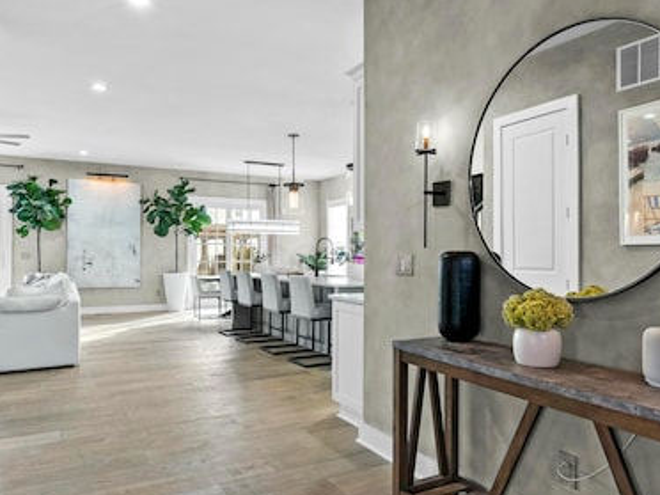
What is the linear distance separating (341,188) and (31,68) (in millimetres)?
6974

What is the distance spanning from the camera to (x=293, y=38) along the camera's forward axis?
4196 mm

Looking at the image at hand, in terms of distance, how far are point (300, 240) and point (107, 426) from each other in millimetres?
8485

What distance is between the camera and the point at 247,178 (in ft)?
36.2

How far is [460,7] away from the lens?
8.36 ft

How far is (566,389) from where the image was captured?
1571mm

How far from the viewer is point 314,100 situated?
588cm

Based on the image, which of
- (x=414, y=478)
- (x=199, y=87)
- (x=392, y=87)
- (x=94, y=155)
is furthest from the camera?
(x=94, y=155)

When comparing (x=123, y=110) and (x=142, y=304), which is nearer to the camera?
(x=123, y=110)

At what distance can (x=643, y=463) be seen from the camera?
1721 mm

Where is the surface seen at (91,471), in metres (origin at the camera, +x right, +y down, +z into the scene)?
(-1.24, 1.16, 2.84)

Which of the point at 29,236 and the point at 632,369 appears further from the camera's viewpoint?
the point at 29,236

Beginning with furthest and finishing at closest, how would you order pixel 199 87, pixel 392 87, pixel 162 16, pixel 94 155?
pixel 94 155 → pixel 199 87 → pixel 162 16 → pixel 392 87

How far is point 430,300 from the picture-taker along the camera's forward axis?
8.84 ft

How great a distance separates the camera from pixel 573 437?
1981 millimetres

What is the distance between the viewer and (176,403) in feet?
13.3

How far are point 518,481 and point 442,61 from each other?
1932 mm

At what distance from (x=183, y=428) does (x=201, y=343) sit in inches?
128

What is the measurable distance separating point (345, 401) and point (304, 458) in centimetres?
67

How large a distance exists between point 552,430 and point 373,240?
1.46 m

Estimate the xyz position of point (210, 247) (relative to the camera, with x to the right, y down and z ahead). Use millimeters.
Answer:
(-2357, 9, 10833)

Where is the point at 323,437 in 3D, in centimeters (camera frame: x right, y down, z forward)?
(-4, 116, 331)

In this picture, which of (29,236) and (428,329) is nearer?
(428,329)
